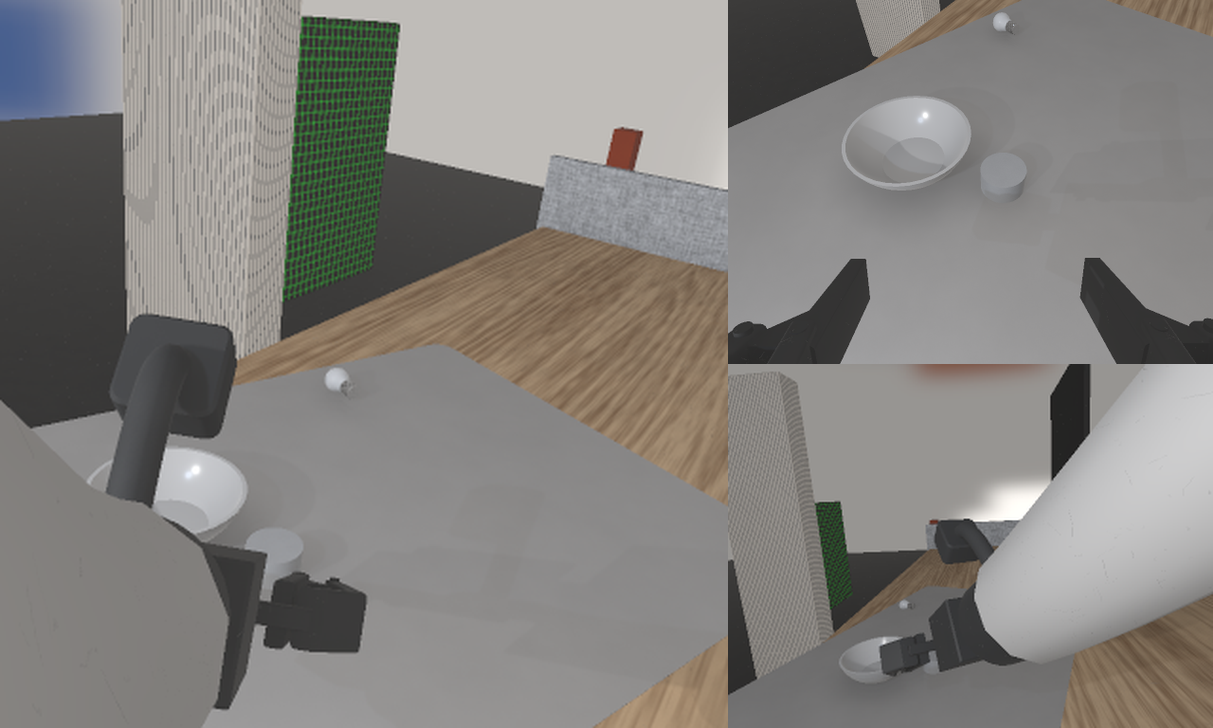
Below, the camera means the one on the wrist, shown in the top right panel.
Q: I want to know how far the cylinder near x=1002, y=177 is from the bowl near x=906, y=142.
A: 10.8 cm
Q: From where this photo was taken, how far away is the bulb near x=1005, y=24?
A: 41.1 cm
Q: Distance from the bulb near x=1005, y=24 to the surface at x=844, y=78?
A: 22.0 cm
